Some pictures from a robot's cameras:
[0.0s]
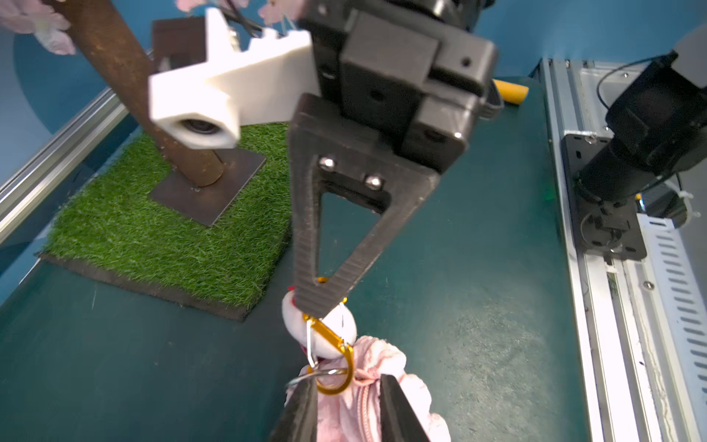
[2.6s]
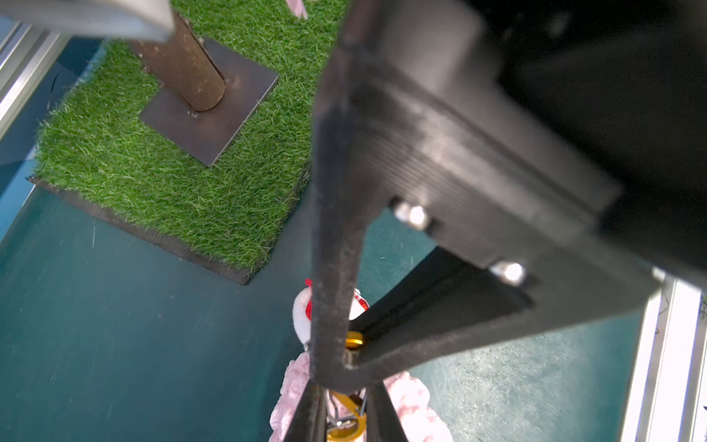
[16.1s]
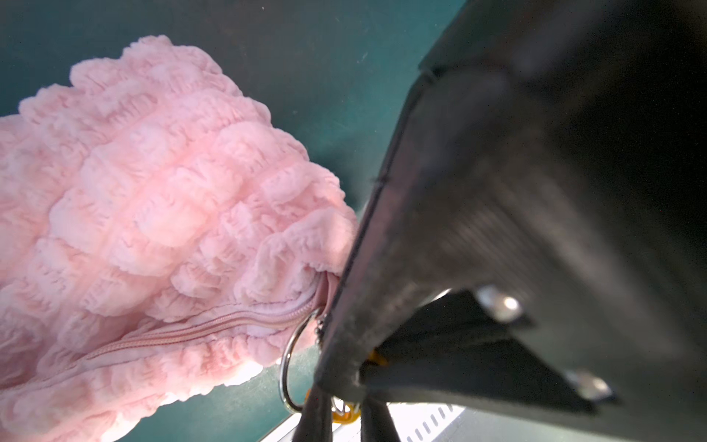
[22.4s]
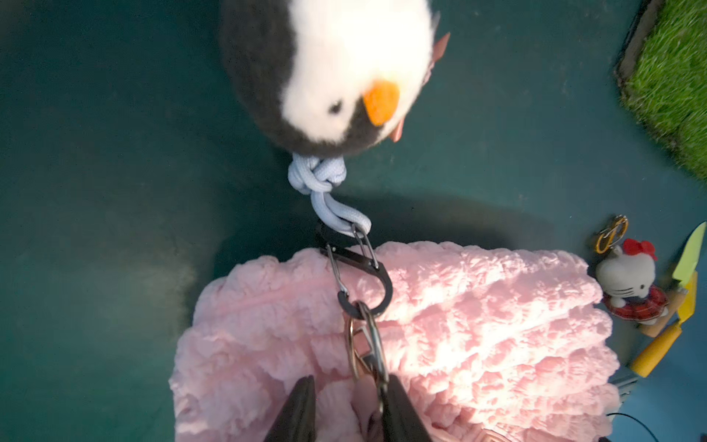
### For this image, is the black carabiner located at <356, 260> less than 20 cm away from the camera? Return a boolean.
True

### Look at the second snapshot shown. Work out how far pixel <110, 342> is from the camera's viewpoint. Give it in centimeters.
26.4 cm.

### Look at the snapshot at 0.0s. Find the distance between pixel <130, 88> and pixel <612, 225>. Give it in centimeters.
56.7 cm.

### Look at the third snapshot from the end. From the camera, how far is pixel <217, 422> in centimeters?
24.0 cm.

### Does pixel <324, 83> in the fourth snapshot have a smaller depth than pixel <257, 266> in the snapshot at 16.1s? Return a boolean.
True

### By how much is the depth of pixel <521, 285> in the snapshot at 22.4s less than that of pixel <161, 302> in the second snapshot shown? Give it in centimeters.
12.7 cm.

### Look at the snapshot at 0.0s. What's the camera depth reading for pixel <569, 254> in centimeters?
30.5 cm.

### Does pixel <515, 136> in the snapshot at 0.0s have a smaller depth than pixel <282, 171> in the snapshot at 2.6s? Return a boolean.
False

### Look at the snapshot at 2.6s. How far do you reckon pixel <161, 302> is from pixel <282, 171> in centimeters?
18.7 cm.

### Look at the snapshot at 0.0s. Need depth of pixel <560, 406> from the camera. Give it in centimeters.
24.0 cm.

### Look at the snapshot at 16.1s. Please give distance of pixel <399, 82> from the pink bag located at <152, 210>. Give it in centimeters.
20.2 cm.

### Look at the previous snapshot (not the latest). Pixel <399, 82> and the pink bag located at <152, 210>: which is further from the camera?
Pixel <399, 82>.

